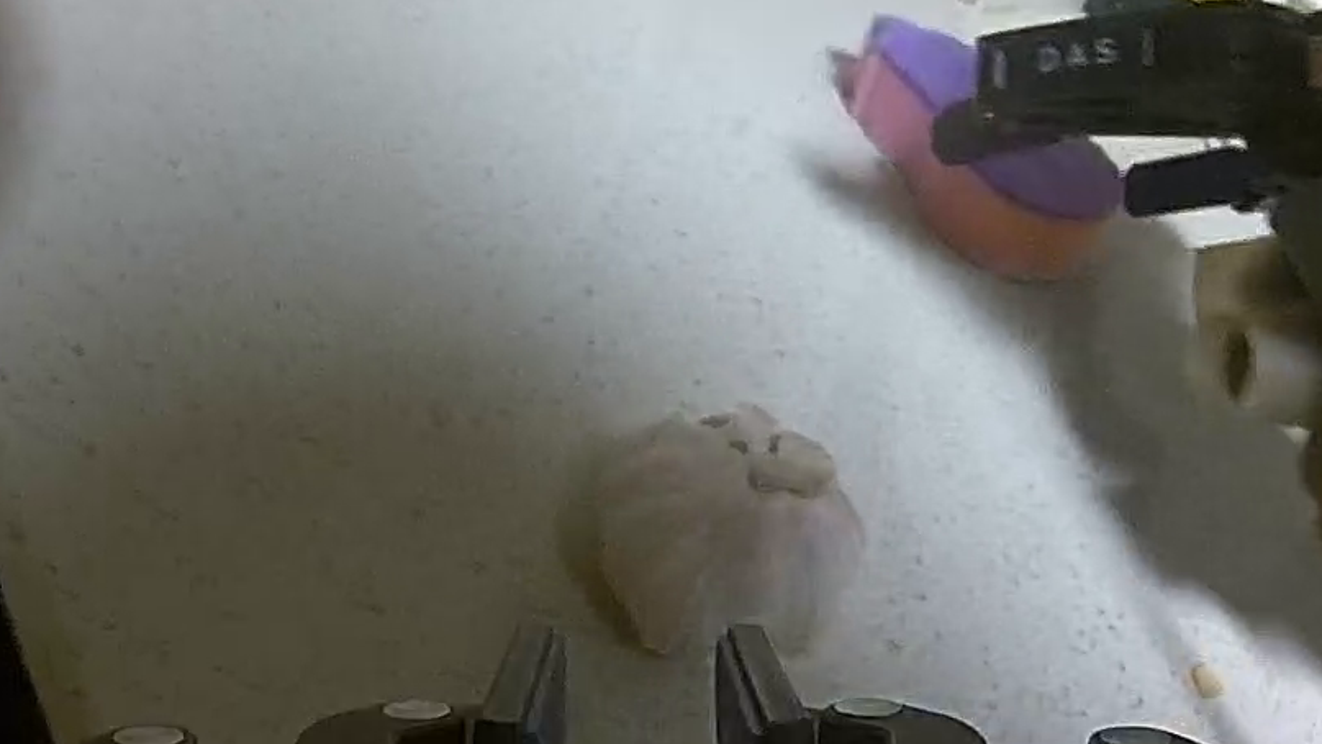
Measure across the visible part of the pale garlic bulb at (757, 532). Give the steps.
Physical size ≈ 5.3 cm
Endpoints: (590, 537), (860, 530)
Apparent size = √((860 - 590)² + (537 - 530)²) = 270 px
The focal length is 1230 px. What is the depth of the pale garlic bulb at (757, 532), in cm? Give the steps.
Depth = focal length × physical size / apparent size = 1230 × 5.3 / 270 = 24.1 cm
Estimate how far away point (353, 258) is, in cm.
29.6
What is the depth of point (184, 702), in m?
0.201
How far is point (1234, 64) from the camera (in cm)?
24.3
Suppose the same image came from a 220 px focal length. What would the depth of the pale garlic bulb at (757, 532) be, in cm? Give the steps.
Depth = focal length × physical size / apparent size = 220 × 5.3 / 270 = 4.3 cm
